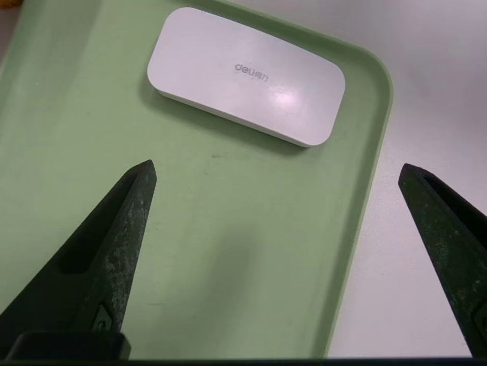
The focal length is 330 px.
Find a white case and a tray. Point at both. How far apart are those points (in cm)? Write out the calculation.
White case: pixel (247, 76), depth ~ 21.4 cm
Tray: pixel (55, 153), depth ~ 23.0 cm
Difference in the image plane ~ 14.4 cm
Depth difference = 23.0 - 21.4 = 1.6 cm
Straight-line distance = sqrt(difference in the image plane**2 + depth difference**2) = sqrt(14.4**2 + 1.6**2) = 14.5 cm
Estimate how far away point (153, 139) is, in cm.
23.7
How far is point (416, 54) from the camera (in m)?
0.263
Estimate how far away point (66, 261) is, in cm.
7.8
